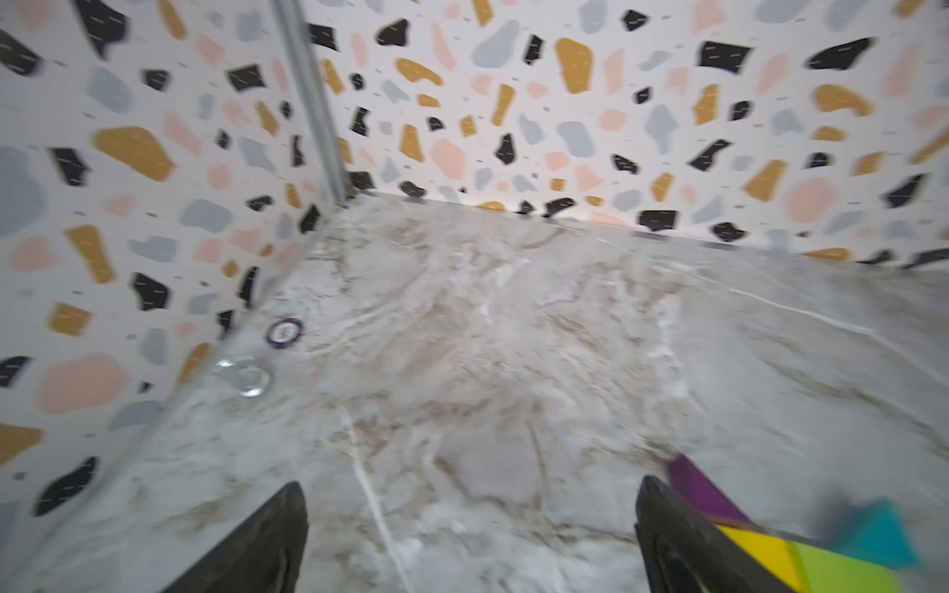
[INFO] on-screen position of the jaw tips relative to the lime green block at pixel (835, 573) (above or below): above
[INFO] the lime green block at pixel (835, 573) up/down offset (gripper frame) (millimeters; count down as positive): 172
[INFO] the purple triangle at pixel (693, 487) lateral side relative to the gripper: right
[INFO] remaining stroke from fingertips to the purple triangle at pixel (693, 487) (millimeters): 107
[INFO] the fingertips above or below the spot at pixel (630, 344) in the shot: below
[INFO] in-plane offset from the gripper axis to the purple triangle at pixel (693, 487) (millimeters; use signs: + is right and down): [171, 141]
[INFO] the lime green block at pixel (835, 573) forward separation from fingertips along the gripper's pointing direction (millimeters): 67
